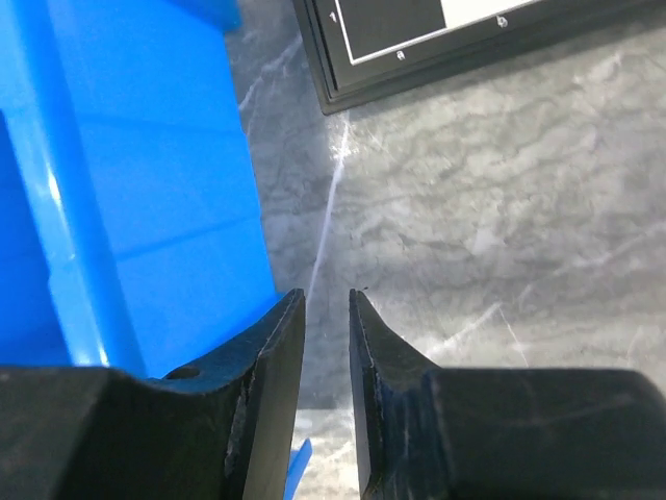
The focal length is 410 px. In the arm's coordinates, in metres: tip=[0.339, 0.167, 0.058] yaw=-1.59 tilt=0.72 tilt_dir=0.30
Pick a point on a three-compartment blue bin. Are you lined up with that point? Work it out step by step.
Three-compartment blue bin: pixel (135, 266)
Where the gripper would land if lowered vertically: (357, 269)
Gap right in the picture ≈ -0.034 m
Gap up in the picture ≈ 0.022 m
Picture right, in the arm's axes = (cos(yaw), sin(yaw)) = (cos(-1.59), sin(-1.59)) = (-0.019, -1.000)
Picture up, in the arm's axes = (-sin(yaw), cos(yaw)) = (1.000, -0.019)
Move = gap right × picture right + gap up × picture up = -0.034 × (-0.019, -1.000) + 0.022 × (1.000, -0.019) = (0.023, 0.034) m
Target = tip + move = (0.339, 0.167) + (0.023, 0.034) = (0.362, 0.201) m
Distance to move = √(0.023² + 0.034²) = 0.041 m
Lined up (within 0.02 m)? 0.041 ≥ 0.02, so no
